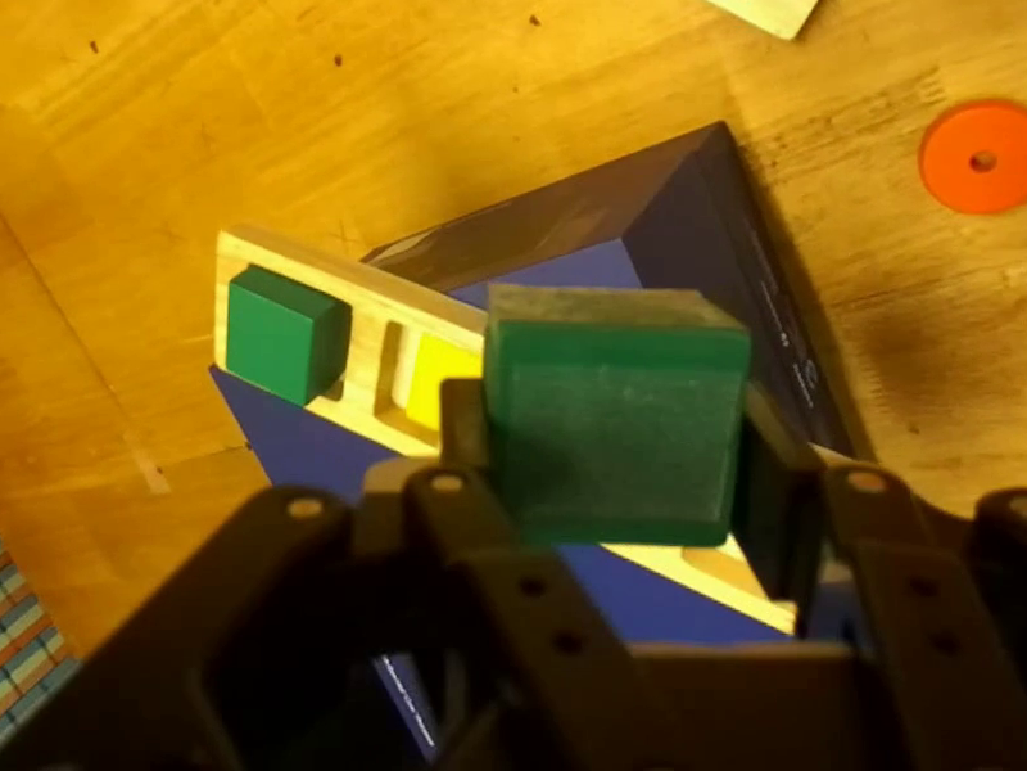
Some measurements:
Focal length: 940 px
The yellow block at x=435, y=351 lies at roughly 27.6 centimeters from the camera.
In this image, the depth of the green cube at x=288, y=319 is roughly 27.8 centimeters.
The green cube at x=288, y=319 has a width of 3.9 centimeters.
